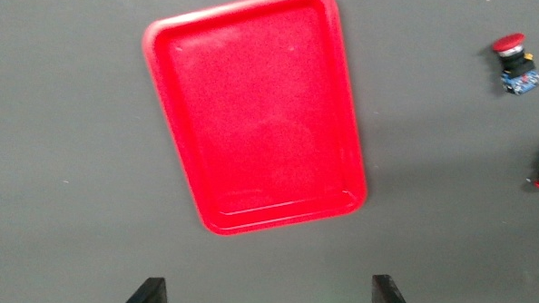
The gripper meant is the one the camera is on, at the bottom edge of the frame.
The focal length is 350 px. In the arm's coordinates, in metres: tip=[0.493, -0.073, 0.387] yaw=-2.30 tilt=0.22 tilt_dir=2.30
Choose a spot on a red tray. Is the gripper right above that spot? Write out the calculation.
Red tray: pixel (250, 76)
Going straight down, the gripper lands at: (292, 128)
Offset right in the image ~ -0.059 m
Offset up in the image ~ 0.079 m
Image right, in the arm's axes = (cos(yaw), sin(yaw)) = (cos(-2.30), sin(-2.30)) = (-0.666, -0.746)
Image up, in the arm's axes = (-sin(yaw), cos(yaw)) = (0.746, -0.666)
Move = offset right * image right + offset up * image up = -0.059 * (-0.666, -0.746) + 0.079 * (0.746, -0.666) = (0.098, -0.009) m
Target = tip + move = (0.493, -0.073) + (0.098, -0.009) = (0.591, -0.082) m
Distance to move = sqrt(0.098**2 + (-0.009)**2) = 0.098 m
Lined up (within 0.02 m)? 0.098 >= 0.02, so no
